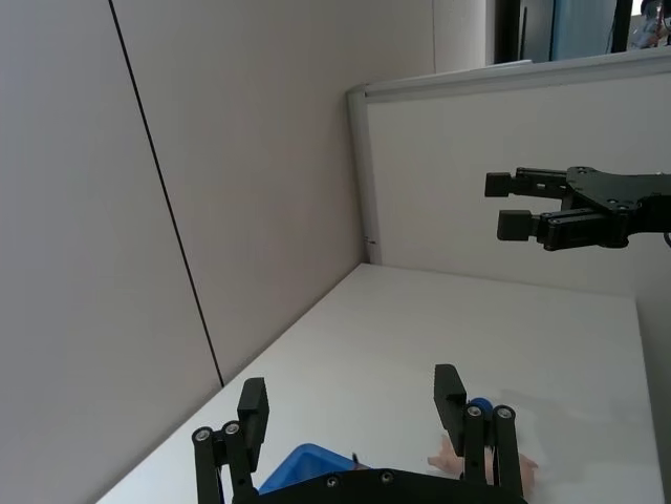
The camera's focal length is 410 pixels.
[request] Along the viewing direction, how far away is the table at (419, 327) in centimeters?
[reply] Approx. 65.0 cm.
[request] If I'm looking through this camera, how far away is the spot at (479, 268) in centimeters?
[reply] Approx. 75.6 cm.
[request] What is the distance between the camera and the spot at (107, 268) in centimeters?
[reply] Approx. 41.4 cm.
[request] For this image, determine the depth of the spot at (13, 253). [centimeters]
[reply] Approx. 34.2 cm.
